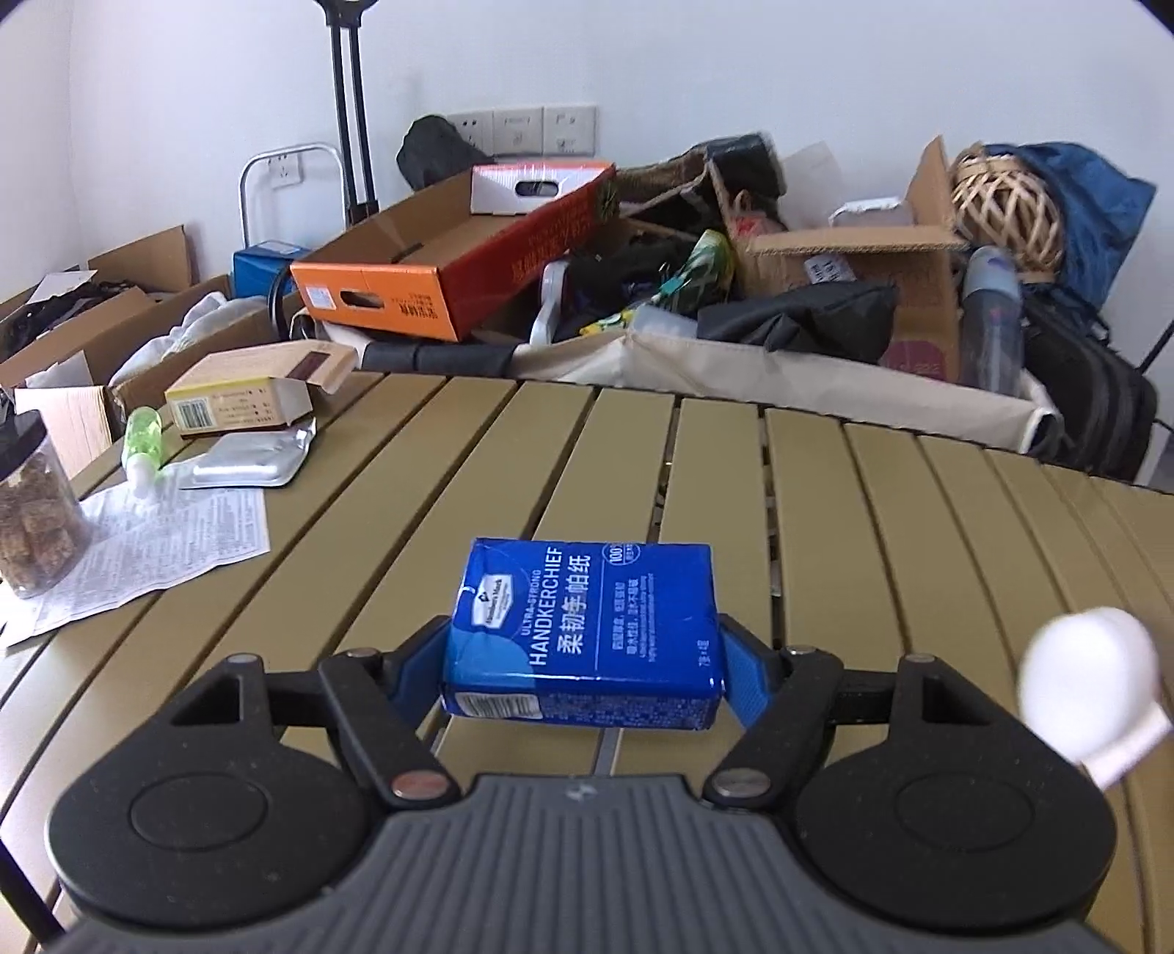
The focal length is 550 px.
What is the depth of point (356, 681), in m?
0.085
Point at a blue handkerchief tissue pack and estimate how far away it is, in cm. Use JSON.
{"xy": [584, 634], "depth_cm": 13.1}
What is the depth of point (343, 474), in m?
0.315
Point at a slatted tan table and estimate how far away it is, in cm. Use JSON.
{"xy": [844, 528], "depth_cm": 27.0}
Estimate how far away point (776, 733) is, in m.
0.070
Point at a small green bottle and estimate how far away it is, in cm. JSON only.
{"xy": [142, 444], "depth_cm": 30.7}
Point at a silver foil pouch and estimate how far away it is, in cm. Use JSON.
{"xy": [250, 462], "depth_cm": 30.8}
